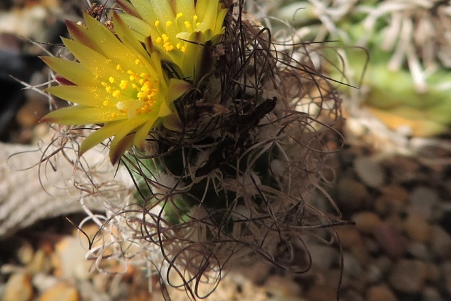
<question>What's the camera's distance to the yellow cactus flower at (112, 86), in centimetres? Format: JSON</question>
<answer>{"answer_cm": 13.5}</answer>
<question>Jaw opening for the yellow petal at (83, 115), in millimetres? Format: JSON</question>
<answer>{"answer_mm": 3}</answer>
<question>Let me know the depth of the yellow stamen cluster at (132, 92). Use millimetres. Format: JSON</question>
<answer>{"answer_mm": 136}</answer>
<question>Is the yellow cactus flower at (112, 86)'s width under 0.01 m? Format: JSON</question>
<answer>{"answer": false}</answer>
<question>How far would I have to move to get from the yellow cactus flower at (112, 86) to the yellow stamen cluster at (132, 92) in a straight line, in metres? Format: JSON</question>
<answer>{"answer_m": 0.004}</answer>
